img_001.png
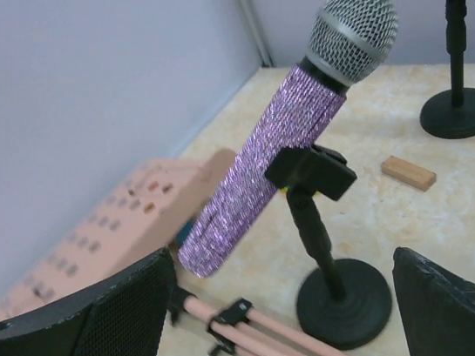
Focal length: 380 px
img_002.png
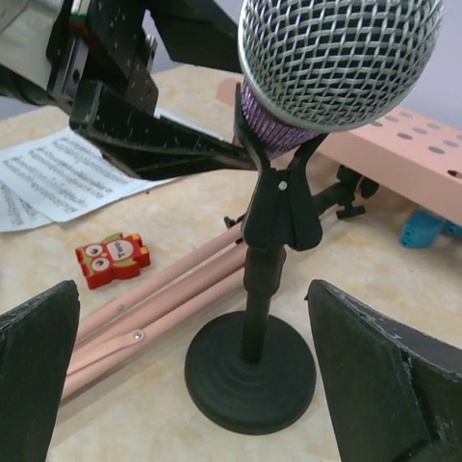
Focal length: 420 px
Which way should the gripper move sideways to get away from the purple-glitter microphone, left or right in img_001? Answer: left
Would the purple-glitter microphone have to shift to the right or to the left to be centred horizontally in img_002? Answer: left
